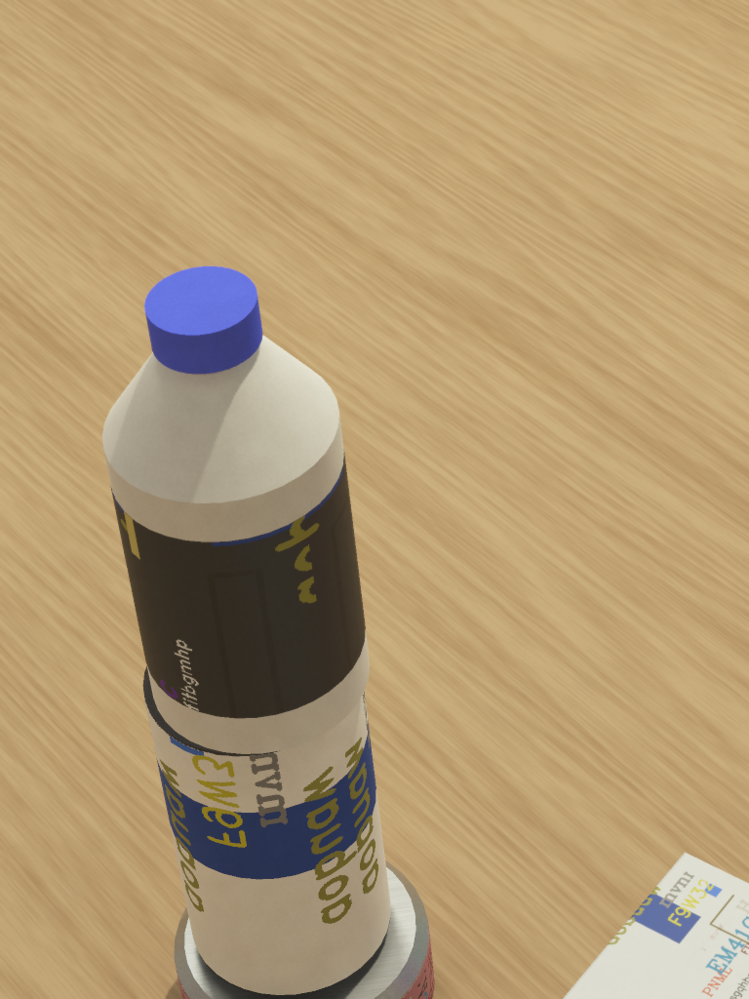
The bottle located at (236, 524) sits 696 mm from the camera.
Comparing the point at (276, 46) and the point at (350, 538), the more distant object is the point at (276, 46).
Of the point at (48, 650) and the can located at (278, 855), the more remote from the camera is the point at (48, 650).
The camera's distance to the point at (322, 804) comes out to 783 mm.
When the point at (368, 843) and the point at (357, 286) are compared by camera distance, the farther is the point at (357, 286).
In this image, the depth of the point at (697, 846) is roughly 918 mm.
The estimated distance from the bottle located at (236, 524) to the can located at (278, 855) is 139 mm.
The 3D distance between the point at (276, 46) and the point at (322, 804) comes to 650 mm.
